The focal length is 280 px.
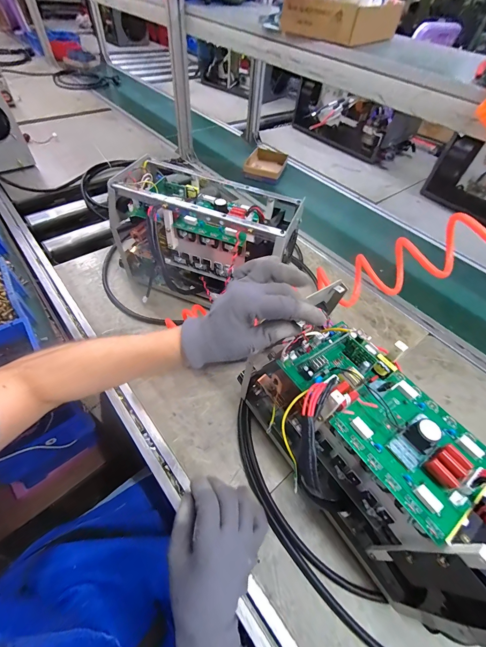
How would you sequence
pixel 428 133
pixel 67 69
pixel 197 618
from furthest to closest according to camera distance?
1. pixel 67 69
2. pixel 428 133
3. pixel 197 618

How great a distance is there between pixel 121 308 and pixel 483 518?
660 millimetres

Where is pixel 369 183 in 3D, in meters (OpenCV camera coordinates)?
(0.498, -0.550, 1.115)

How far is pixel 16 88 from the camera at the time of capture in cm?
155.2

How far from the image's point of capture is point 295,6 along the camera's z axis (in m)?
0.569

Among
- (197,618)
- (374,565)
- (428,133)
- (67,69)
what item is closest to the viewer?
(197,618)

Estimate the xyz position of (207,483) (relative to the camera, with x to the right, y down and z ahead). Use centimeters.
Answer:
(-4.0, 17.6, 30.1)

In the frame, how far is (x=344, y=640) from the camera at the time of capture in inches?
13.11

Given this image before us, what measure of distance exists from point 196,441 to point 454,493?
0.346 meters

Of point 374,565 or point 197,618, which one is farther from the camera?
point 374,565

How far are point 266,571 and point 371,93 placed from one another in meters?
0.859

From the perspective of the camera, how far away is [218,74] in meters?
1.693

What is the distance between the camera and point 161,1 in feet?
2.865

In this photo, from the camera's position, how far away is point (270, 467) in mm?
450

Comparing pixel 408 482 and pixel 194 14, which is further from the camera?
pixel 194 14

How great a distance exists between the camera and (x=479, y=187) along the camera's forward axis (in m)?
0.957

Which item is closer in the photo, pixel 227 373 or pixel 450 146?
pixel 227 373

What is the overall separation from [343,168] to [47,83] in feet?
5.643

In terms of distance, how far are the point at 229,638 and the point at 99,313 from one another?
0.568m

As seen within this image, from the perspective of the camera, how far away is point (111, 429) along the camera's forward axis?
2.450 feet

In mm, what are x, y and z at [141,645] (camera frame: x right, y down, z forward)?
(-122, 385, 324)

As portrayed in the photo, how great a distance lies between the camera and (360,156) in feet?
4.156

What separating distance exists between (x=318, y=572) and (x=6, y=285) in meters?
0.698
